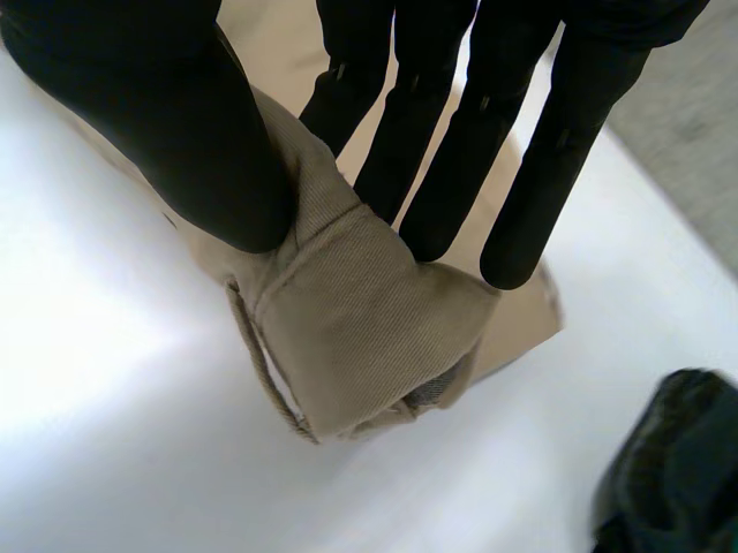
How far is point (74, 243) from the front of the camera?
24.2cm

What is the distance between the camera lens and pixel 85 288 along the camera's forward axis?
234mm

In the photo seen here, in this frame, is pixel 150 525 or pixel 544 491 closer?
pixel 150 525

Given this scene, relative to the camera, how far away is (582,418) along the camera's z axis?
334mm

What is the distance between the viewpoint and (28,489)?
0.191 m

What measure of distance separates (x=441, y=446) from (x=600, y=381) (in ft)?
0.546

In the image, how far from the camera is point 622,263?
0.461 metres

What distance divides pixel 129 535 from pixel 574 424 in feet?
0.944

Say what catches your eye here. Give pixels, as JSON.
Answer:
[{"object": "cloth", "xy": [369, 334]}]

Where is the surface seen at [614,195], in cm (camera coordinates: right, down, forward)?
(29.1, -9.0, 52.7)

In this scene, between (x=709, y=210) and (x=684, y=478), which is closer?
(x=684, y=478)

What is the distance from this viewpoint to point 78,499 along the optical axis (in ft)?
0.642

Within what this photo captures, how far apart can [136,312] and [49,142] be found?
0.117 meters

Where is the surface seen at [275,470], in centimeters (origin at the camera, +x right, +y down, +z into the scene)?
(-4.6, 10.1, 23.1)

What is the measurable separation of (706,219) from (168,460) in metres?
0.645

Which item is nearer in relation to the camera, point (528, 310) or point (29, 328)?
point (29, 328)

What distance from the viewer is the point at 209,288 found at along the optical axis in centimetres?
26.2

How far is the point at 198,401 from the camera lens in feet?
0.760
